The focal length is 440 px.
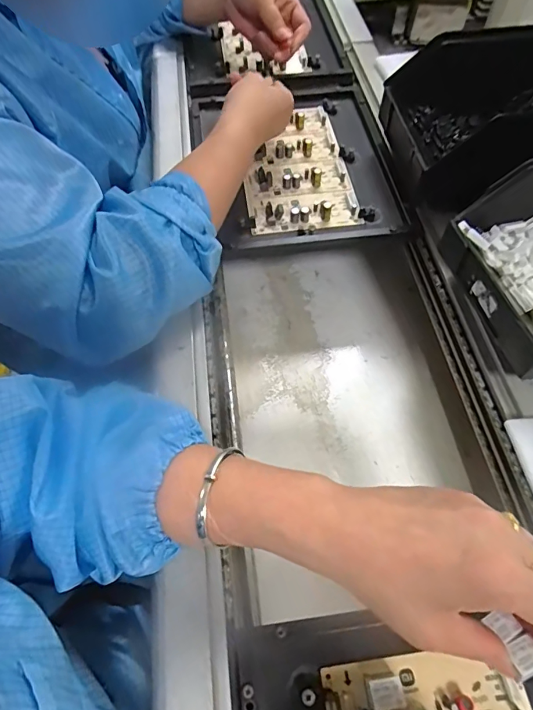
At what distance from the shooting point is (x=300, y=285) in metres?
0.572

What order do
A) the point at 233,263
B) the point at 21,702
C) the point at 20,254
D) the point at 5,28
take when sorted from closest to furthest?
the point at 21,702 < the point at 20,254 < the point at 5,28 < the point at 233,263

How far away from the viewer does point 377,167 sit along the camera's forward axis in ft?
1.793

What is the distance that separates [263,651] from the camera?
28.2 cm

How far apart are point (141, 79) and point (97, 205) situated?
46.9 cm

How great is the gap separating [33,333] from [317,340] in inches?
12.00

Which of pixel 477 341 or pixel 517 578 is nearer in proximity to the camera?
pixel 517 578

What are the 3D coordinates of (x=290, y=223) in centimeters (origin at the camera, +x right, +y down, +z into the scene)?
(2.6, -14.6, 48.3)

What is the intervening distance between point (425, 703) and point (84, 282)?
14.72 inches

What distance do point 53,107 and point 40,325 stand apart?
19.3cm

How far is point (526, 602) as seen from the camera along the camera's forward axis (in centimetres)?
20.7

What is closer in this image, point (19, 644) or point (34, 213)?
point (19, 644)

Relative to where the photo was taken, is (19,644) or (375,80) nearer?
(19,644)

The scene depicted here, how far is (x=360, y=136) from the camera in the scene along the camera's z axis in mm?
581

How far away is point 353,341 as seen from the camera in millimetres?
530

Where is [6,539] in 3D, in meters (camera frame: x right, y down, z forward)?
(-0.154, 0.109, 0.258)

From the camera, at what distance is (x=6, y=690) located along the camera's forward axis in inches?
7.61

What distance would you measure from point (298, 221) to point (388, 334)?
0.178 meters

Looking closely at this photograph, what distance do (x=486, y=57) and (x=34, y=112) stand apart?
18.75 inches

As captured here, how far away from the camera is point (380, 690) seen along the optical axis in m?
0.264

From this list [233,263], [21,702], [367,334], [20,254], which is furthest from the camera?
[233,263]

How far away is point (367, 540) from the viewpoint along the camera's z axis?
22.9 cm

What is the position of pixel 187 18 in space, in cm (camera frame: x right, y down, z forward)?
(-11.7, -49.5, 64.2)
